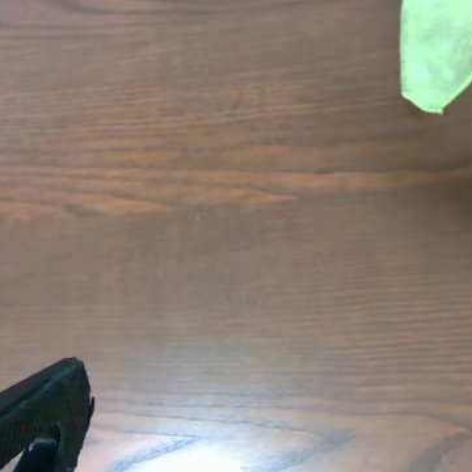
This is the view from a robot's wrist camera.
- Am I supposed to move up or down in my camera frame to point at the green cloth at (456,32)?
- up
- Relative to the gripper, how far over to the left or right is the green cloth at (456,32)? Give it in cm.
- right 13.9 centimeters
- Robot, how far forward along the approach axis is the green cloth at (456,32) from your fingertips? Give it in cm.
- 32.1 centimeters
